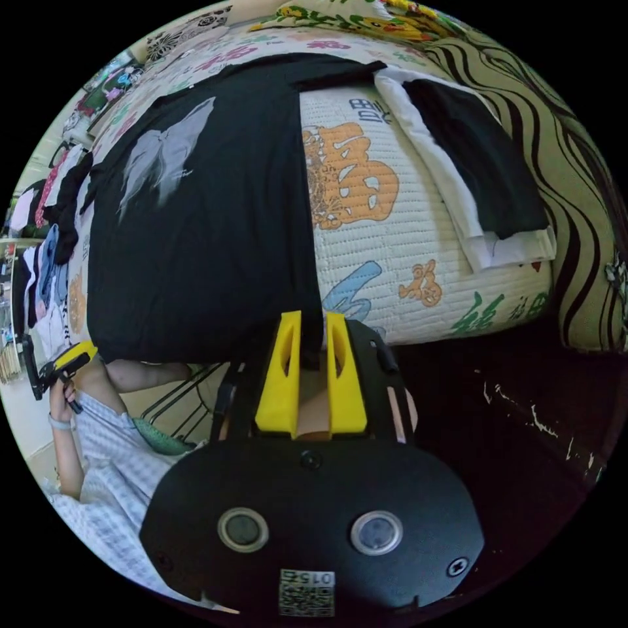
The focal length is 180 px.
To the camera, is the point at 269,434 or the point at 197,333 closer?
the point at 269,434

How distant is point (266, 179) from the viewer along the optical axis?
177 mm

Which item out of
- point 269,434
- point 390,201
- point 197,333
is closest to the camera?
point 269,434

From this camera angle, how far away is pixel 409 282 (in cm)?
19.1

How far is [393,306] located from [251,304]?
0.534 ft

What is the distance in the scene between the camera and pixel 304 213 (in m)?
0.181

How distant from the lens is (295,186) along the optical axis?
0.177 meters

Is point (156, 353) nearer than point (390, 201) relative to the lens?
No

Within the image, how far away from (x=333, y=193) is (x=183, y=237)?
0.648 ft

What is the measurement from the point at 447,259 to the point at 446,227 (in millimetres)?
42

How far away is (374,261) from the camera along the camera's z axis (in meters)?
0.187

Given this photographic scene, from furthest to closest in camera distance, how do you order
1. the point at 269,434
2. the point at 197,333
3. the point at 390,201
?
the point at 197,333
the point at 390,201
the point at 269,434

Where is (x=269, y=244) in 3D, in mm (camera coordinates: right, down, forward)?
(-50, -83, 189)

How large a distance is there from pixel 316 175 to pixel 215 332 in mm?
228

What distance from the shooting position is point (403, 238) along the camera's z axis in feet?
0.600

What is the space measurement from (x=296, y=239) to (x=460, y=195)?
7.98 inches

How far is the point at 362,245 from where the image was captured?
0.185 metres

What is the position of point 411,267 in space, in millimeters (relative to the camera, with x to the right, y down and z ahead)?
(110, -59, 187)

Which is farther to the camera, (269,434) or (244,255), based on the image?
(244,255)

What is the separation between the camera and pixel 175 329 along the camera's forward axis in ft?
0.711

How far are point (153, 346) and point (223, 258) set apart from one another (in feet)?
0.648

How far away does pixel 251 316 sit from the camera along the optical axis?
20.6 centimetres

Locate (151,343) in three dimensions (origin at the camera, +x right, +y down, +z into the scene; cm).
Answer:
(-26.6, 3.8, 22.7)
